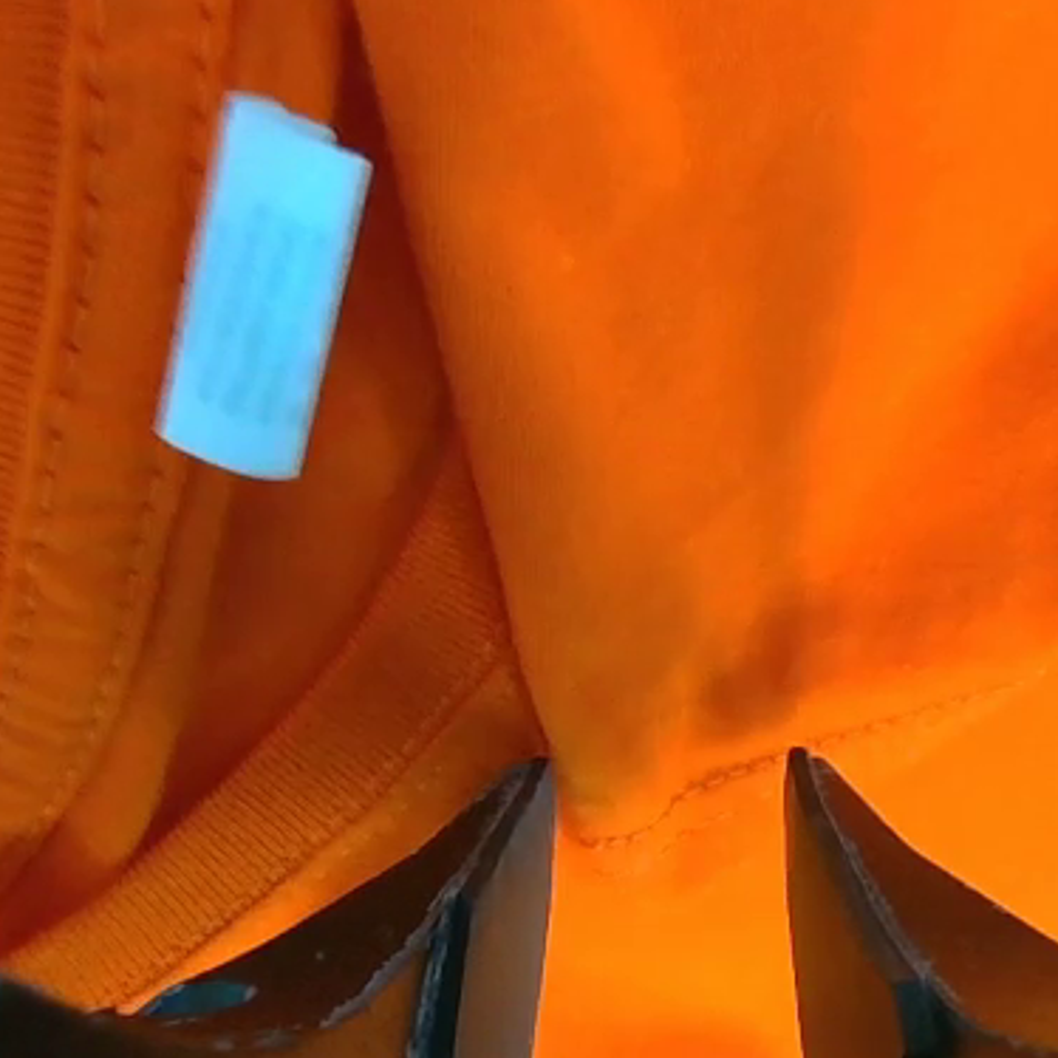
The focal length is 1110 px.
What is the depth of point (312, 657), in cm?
12.4
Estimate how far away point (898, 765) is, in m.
0.184
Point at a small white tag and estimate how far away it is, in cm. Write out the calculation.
Location: (284, 193)
Endpoints: (222, 466), (303, 119)
Size in the image = √((303 − 222)² + (466 − 119)²) = 356 px
Physical size ≈ 2.8 cm
Depth = focal length × physical size / size in the image = 1110 × 2.8 / 356 = 8.7 cm
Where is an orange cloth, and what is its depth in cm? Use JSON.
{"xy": [824, 349], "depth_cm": 13.1}
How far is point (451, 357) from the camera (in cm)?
10.8
